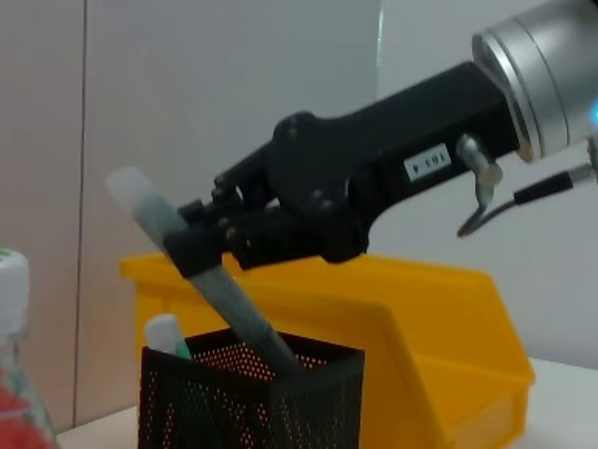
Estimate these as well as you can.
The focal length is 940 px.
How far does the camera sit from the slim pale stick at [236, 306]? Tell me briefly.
Around 401 mm.
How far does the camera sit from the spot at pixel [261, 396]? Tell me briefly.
Around 369 mm.
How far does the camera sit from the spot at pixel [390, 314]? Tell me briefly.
Around 469 mm.
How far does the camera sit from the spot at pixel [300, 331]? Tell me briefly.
Around 506 mm.
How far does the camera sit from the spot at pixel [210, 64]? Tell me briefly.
Around 699 mm.
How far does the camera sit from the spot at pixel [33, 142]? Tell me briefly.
Around 564 mm.
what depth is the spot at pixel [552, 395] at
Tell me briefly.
The spot at pixel [552, 395] sits about 748 mm away.
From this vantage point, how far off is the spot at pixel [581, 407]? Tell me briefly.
It's 724 mm away.
